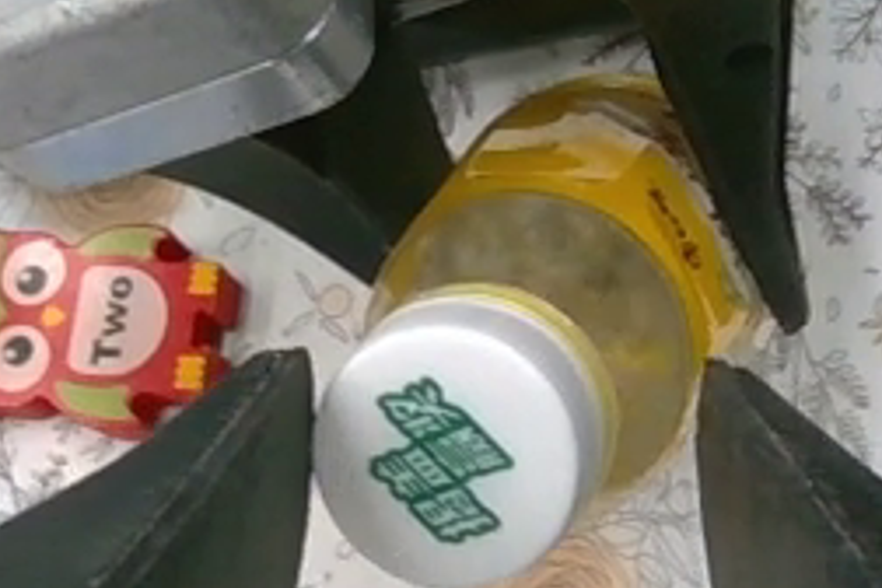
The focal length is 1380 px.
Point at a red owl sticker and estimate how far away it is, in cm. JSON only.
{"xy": [99, 334], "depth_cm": 35.4}
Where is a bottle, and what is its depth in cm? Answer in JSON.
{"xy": [526, 302], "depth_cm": 14.7}
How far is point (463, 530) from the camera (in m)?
0.14
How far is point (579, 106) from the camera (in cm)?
23.3
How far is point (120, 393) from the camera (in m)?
0.35
